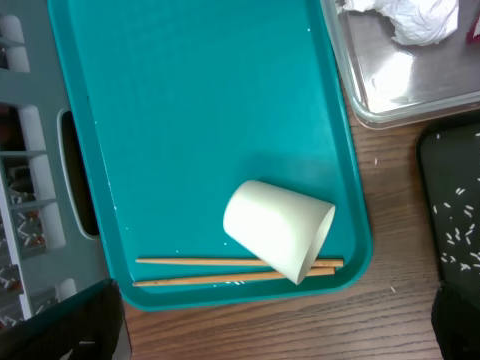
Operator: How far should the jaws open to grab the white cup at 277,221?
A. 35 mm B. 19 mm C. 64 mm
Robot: C.
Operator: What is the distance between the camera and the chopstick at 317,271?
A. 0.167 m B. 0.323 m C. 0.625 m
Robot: B.
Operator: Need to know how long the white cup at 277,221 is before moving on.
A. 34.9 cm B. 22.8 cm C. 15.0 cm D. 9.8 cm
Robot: D.
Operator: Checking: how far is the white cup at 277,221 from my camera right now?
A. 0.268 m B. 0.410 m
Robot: A.
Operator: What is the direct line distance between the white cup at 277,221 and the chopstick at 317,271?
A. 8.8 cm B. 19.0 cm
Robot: A.
